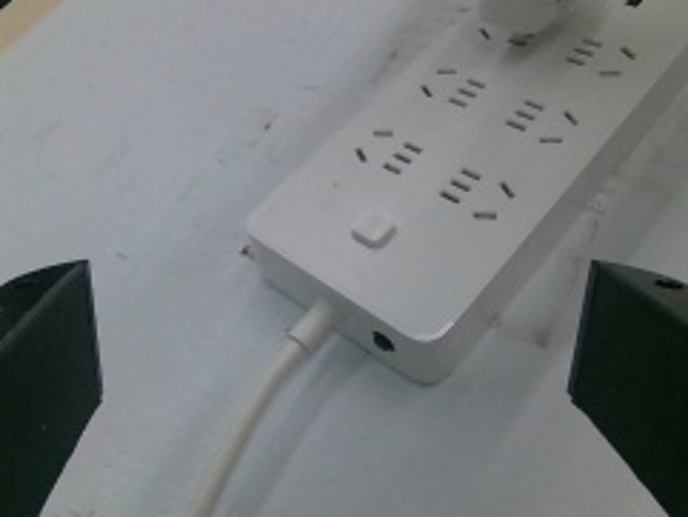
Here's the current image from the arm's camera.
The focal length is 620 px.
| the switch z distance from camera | 0.218 meters |
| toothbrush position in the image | not in frame |
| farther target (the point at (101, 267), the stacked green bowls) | not in view |
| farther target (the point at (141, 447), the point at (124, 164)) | the point at (124, 164) |
